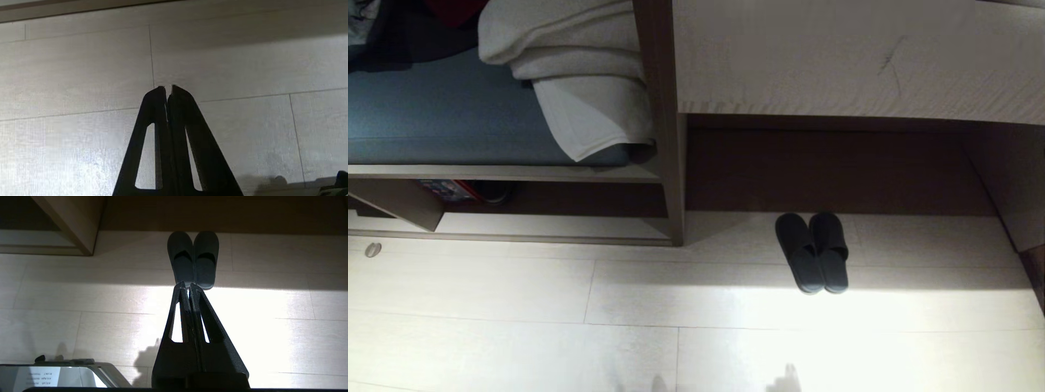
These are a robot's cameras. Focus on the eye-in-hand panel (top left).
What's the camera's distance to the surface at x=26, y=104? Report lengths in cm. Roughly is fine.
The depth is 70 centimeters.
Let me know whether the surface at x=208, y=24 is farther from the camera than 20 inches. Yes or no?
Yes
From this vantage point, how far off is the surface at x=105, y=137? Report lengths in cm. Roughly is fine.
That's 68 centimeters.
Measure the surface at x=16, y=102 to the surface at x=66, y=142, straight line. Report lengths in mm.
161 millimeters
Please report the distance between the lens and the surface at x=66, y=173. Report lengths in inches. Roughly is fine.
Its depth is about 26 inches.
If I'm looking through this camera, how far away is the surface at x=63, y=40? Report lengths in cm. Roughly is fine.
It's 74 centimeters away.
